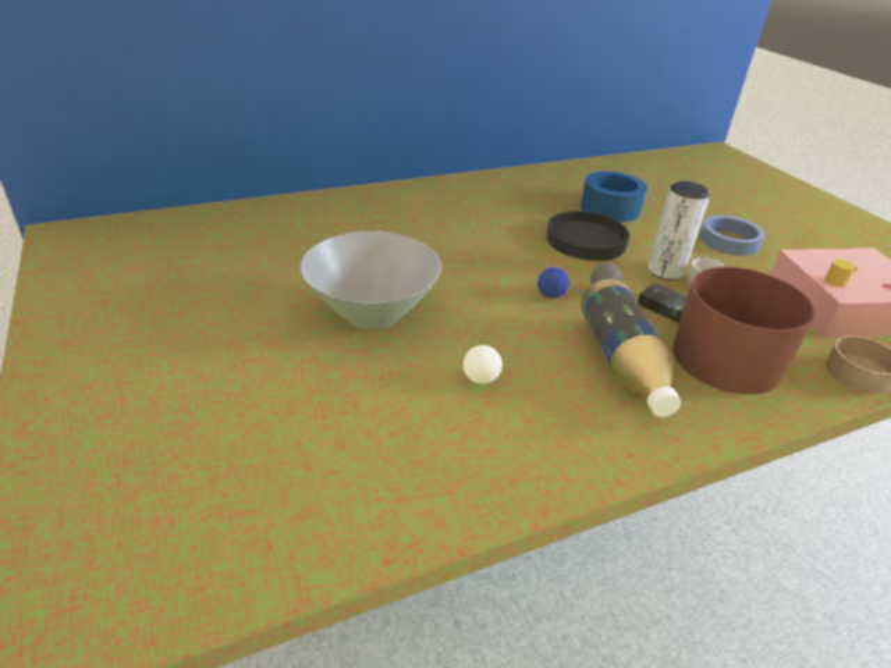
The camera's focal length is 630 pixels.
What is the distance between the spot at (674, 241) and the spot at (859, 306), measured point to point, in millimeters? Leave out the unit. 240
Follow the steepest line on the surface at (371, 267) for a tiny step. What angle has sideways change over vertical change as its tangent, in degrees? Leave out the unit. 36
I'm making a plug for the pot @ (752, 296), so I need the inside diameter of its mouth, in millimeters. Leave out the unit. 128
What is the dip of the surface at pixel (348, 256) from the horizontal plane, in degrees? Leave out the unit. 56
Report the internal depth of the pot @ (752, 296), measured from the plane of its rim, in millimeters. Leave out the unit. 89
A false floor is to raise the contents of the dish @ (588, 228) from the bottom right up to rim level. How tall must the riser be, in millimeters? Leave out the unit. 17
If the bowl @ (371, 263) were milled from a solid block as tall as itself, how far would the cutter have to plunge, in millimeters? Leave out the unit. 73
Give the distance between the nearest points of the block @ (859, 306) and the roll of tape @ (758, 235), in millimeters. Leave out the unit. 78
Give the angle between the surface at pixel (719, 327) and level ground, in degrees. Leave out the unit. 90
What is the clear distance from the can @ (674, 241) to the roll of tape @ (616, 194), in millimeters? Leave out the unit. 136
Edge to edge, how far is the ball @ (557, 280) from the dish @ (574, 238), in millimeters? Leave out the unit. 99
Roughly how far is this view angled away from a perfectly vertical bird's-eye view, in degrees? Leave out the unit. 54
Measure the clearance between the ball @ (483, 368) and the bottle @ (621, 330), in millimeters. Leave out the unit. 123
